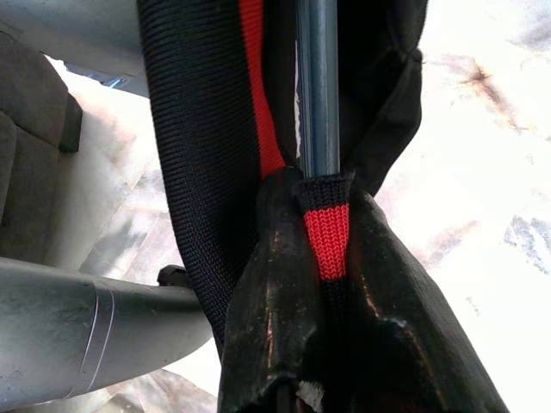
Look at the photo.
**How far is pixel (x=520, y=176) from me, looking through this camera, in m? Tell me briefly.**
Pixel (x=520, y=176) has a depth from the camera of 0.700 metres.

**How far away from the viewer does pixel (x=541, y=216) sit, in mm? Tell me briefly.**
Looking through the camera, pixel (x=541, y=216) is about 678 millimetres away.

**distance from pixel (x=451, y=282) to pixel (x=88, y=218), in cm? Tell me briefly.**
The distance of pixel (x=451, y=282) from pixel (x=88, y=218) is about 83.1 centimetres.

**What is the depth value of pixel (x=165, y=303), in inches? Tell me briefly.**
The distance between the lens and pixel (x=165, y=303) is 12.0 inches.

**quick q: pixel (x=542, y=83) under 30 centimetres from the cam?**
no

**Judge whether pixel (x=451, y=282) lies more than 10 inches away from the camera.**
yes

